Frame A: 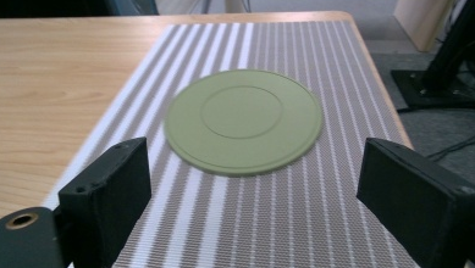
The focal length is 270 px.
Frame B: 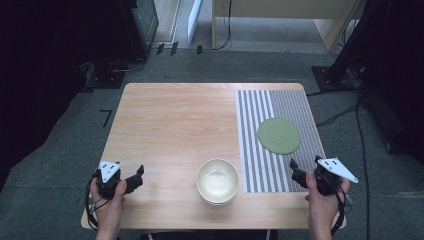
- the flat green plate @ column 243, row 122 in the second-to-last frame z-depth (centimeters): 26.4
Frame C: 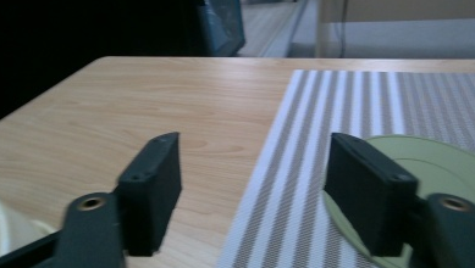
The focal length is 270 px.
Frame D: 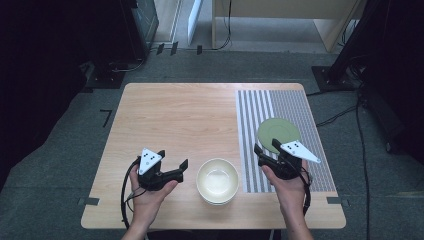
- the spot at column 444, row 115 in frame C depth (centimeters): 31.1
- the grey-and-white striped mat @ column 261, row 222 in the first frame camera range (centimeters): 19.3
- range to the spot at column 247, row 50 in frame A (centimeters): 37.7
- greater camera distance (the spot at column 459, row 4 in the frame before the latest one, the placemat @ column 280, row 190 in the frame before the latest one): spot at column 459, row 4 in the frame before the latest one
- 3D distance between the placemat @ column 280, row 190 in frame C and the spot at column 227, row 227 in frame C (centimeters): 6.3
